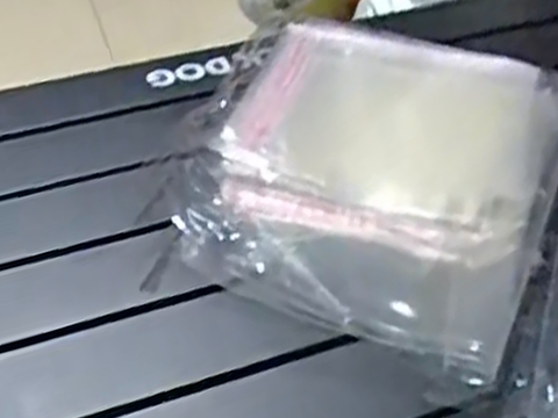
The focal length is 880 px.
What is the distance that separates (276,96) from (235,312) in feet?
0.578

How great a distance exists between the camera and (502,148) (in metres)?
0.553

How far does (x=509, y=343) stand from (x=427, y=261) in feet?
0.234

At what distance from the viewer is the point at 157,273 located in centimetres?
47.7

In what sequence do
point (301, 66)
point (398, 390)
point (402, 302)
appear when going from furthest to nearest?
point (301, 66), point (402, 302), point (398, 390)

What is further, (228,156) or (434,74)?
(434,74)

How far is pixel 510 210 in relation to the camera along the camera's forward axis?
513 mm

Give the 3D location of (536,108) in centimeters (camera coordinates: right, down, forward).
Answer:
(17.0, -6.6, 59.3)

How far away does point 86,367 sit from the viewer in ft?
1.417

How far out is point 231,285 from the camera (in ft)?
1.581

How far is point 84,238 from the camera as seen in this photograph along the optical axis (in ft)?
1.644

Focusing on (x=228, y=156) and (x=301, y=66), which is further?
(x=301, y=66)

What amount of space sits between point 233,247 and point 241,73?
0.176m

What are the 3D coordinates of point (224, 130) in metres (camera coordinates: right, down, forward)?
(-0.033, -0.048, 0.548)

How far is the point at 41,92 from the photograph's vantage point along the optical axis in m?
0.607

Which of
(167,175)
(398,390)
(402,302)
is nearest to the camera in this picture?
(398,390)

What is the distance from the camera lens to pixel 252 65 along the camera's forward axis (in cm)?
62.8

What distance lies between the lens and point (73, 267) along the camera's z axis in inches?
19.11

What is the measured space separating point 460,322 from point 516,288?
0.041 meters

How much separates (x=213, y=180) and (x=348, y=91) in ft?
0.400

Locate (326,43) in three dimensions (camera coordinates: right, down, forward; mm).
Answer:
(33, -117, 635)

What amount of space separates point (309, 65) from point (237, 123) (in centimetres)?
8.9

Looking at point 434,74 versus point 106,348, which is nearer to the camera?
point 106,348
